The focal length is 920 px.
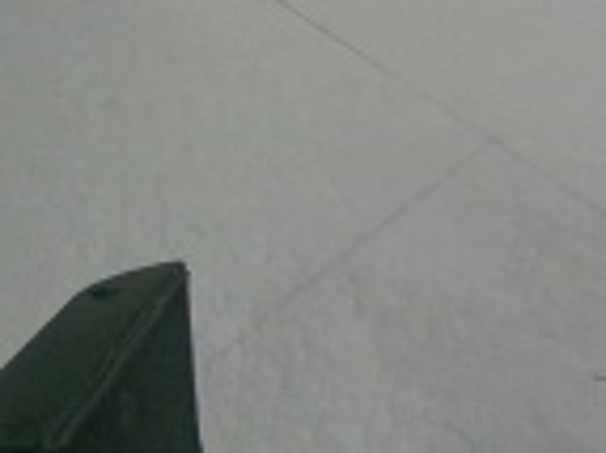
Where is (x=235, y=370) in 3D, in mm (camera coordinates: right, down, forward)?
(-10, 22, 145)

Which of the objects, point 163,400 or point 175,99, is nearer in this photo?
point 163,400

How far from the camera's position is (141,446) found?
3.23 inches

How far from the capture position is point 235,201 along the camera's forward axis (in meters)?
0.168

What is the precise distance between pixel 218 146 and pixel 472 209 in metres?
0.050

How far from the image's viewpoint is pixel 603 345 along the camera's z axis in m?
0.139

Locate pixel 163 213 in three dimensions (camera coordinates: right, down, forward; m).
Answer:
(-0.024, -0.002, 0.168)

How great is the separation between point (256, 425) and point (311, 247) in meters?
0.034

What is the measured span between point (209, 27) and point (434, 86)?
5.1 cm

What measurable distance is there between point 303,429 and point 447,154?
0.200 ft

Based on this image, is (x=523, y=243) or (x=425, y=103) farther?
(x=425, y=103)

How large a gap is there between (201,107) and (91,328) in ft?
0.351

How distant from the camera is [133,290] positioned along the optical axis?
0.090 meters

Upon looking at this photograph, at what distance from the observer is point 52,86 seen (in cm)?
19.3

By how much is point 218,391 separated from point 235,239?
3.0 centimetres

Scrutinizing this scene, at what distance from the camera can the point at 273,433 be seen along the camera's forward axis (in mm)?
137

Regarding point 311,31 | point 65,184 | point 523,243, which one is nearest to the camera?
point 523,243

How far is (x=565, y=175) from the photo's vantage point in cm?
16.3

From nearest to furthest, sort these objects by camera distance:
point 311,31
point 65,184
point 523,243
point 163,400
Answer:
point 163,400
point 523,243
point 65,184
point 311,31

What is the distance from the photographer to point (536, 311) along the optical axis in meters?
0.145

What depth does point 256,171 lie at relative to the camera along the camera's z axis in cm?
17.2

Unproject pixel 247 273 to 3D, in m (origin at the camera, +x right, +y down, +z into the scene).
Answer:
(-0.009, 0.008, 0.157)

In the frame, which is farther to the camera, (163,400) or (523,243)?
(523,243)
